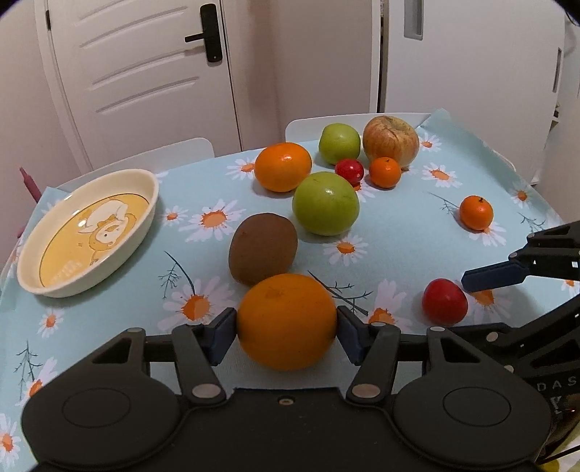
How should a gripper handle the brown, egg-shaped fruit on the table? It should grasp the fruit gently around its sides, using only light pressure to avoid bruising it.
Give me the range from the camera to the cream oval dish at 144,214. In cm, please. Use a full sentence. From where the picture was taken, the cream oval dish at 144,214 is about 22.0 centimetres away.
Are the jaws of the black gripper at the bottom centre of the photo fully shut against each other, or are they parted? The jaws are parted, with a round orange fruit between them.
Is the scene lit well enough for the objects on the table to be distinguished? Yes, the lighting is bright and even enough for the objects to be seen clearly.
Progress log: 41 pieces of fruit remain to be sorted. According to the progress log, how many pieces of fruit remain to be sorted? The log states that 41 pieces of fruit remain to be sorted.
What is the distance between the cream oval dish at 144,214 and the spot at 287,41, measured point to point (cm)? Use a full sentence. The distance separating the cream oval dish at 144,214 and the spot at 287,41 is roughly 84.6 centimetres.
